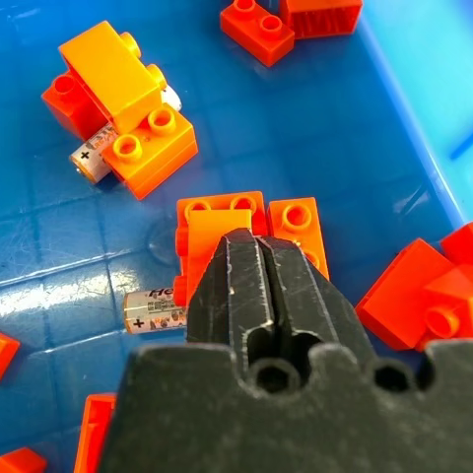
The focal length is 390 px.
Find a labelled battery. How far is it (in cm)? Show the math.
Location: (156, 306)
Opposite edges: (151, 290), (156, 330)
Span in the image = √((156 − 151)² + (330 − 290)²) = 40 px
Physical span ≈ 1.3 cm
Distance = focal length × physical span / span in the image = 390 × 1.3 / 40 = 12.7 cm
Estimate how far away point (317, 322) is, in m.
0.067
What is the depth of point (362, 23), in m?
0.169
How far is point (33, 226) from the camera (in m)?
0.146
